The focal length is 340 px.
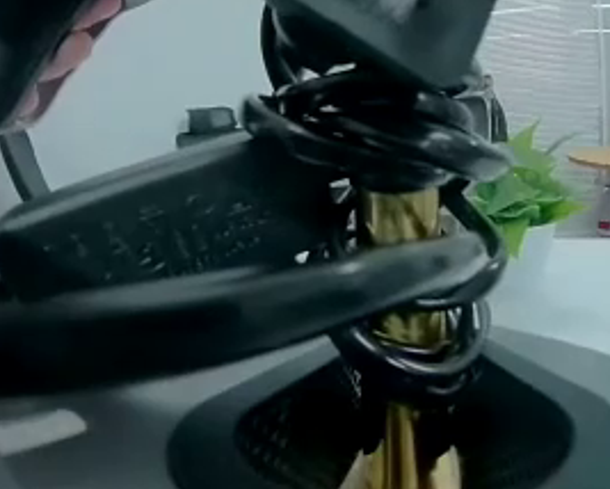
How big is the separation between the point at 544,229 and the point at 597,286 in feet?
0.39

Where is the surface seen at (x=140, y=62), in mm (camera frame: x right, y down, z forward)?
(-928, -894, 1702)

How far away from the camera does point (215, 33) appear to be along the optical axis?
78.28 inches

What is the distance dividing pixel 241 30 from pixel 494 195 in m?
2.34

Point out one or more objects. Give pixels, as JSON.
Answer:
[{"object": "coiled cord", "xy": [359, 135]}]

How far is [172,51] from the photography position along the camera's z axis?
5.959 ft

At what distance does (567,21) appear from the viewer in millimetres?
1410

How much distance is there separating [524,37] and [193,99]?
6.986 ft

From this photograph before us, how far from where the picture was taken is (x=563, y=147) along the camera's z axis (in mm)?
1726

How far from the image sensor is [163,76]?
1.82m

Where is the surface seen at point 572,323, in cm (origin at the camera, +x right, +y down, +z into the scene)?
(27.1, 10.0, 30.0)

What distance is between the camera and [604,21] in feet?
4.20

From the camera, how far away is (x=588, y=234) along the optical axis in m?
1.80

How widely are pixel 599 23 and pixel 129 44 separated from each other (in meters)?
2.76

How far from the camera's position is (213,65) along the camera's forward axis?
2.03m
